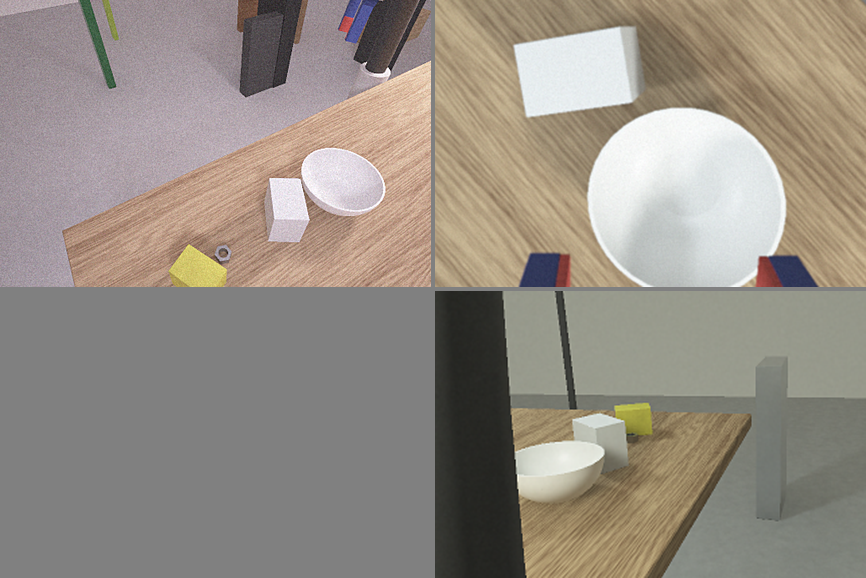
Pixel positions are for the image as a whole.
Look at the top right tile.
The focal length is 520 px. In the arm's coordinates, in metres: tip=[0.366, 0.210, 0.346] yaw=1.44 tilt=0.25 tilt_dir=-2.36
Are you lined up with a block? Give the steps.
Block: pixel (580, 71)
Going straight down, the gripper lands at: (697, 110)
Gap right in the image: about -0.084 m
Gap up in the image: about 0.028 m
Image right, in the arm's axes = (cos(yaw), sin(yaw)) = (cos(1.44), sin(1.44)) = (0.130, 0.991)
Image up, in the arm's axes = (-sin(yaw), cos(yaw)) = (-0.991, 0.130)
Move = gap right * image right + gap up * image up = -0.084 * (0.130, 0.991) + 0.028 * (-0.991, 0.130) = (-0.039, -0.080) m
Target = tip + move = (0.366, 0.210) + (-0.039, -0.080) = (0.327, 0.130) m
Length of the move = sqrt((-0.039)^2 + (-0.080)^2) = 0.089 m
Lined up (within 0.02 m)? 0.089 >= 0.02, so no
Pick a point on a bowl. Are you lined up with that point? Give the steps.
Bowl: pixel (686, 203)
Going straight down, the gripper lands at: (697, 110)
Gap right in the image: about -0.008 m
Gap up in the image: about -0.091 m
Image right, in the arm's axes = (cos(yaw), sin(yaw)) = (cos(1.44), sin(1.44)) = (0.130, 0.991)
Image up, in the arm's axes = (-sin(yaw), cos(yaw)) = (-0.991, 0.130)
Move = gap right * image right + gap up * image up = -0.008 * (0.130, 0.991) + (-0.091) * (-0.991, 0.130) = (0.089, -0.020) m
Target = tip + move = (0.366, 0.210) + (0.089, -0.020) = (0.455, 0.190) m
Length of the move = sqrt(0.089^2 + (-0.020)^2) = 0.091 m
Lined up (within 0.02 m)? 0.091 >= 0.02, so no
